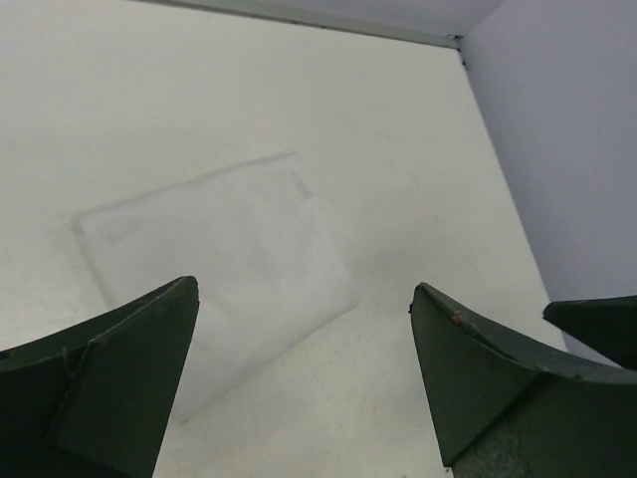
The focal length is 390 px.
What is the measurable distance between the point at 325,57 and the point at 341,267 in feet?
1.006

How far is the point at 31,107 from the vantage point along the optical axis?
345 millimetres

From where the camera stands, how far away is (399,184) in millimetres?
566

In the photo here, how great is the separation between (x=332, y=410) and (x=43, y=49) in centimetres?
45.8

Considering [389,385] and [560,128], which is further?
[560,128]

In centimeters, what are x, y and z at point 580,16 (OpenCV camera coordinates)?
(42.5, -36.5, 62.3)

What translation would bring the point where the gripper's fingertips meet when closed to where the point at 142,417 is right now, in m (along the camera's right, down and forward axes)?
(-0.042, 0.030, -0.045)

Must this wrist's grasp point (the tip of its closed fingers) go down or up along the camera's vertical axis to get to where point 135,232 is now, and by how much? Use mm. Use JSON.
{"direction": "up", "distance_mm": 27}

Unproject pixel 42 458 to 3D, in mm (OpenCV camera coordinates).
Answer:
(-49, 39, 70)

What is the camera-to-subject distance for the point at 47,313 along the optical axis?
0.312 m

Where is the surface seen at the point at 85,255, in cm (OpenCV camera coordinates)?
(-20.1, 1.0, 33.7)

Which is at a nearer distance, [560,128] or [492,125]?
[560,128]

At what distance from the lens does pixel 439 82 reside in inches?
27.12

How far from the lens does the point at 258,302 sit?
40.5 centimetres

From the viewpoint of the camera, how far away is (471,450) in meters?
0.090

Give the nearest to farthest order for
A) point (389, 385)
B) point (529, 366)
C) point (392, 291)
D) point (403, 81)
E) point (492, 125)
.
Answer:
point (529, 366)
point (389, 385)
point (392, 291)
point (403, 81)
point (492, 125)

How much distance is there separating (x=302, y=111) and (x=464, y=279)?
341 mm

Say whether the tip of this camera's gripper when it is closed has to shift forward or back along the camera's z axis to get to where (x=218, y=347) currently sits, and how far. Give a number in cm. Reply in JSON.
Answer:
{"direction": "forward", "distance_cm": 22.3}

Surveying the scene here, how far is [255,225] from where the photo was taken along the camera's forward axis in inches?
16.87

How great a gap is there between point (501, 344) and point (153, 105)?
1.363 ft

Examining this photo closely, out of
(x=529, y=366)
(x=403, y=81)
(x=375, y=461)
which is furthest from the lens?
(x=403, y=81)

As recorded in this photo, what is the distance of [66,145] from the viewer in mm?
351

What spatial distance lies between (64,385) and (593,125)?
2.582 feet

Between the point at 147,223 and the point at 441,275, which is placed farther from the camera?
the point at 441,275

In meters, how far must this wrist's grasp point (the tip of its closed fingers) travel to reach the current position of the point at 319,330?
0.298

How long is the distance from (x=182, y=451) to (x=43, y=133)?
1.003 feet

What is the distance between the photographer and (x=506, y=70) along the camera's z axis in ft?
2.410
